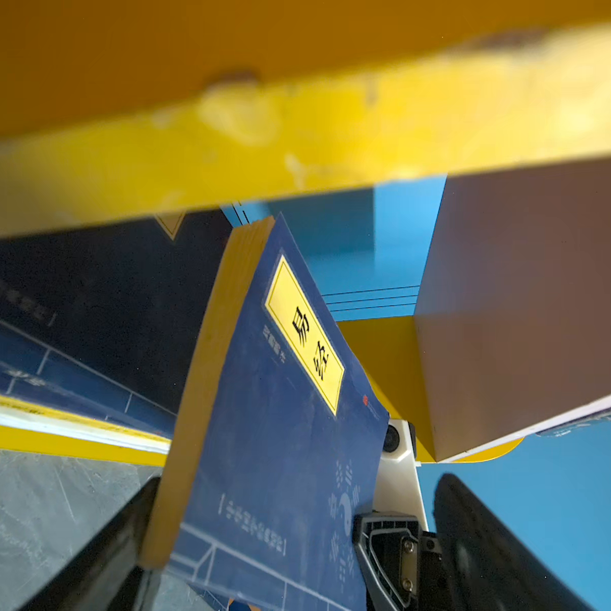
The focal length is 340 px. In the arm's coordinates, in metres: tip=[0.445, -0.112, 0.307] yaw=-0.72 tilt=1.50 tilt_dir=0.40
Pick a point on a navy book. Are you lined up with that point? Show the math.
Navy book: at (271, 469)
Going straight down, the gripper lands at: (224, 501)
Error right in the image ≈ 0.023 m
Error up in the image ≈ 0.012 m
Image right, in the arm's axes = (cos(yaw), sin(yaw)) = (cos(-0.72), sin(-0.72)) = (0.752, -0.659)
Image up, in the arm's axes = (-sin(yaw), cos(yaw)) = (0.659, 0.752)
Move = error right × image right + error up × image up = 0.023 × (0.752, -0.659) + 0.012 × (0.659, 0.752) = (0.025, -0.006) m
Goal = tip + move = (0.445, -0.112) + (0.025, -0.006) = (0.470, -0.118) m
Length of the move = √(0.025² + (-0.006)²) = 0.026 m
Lined up (within 0.02 m)? 0.026 ≥ 0.02, so no
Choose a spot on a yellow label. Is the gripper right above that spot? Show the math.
Yellow label: at (287, 304)
Going straight down, the gripper lands at: (224, 501)
Error right in the image ≈ 0.006 m
Error up in the image ≈ 0.066 m
Image right, in the arm's axes = (cos(yaw), sin(yaw)) = (cos(-0.72), sin(-0.72)) = (0.752, -0.659)
Image up, in the arm's axes = (-sin(yaw), cos(yaw)) = (0.659, 0.752)
Move = error right × image right + error up × image up = 0.006 × (0.752, -0.659) + 0.066 × (0.659, 0.752) = (0.048, 0.046) m
Goal = tip + move = (0.445, -0.112) + (0.048, 0.046) = (0.493, -0.066) m
Length of the move = √(0.048² + 0.046²) = 0.066 m
Lined up (within 0.02 m)? 0.066 ≥ 0.02, so no
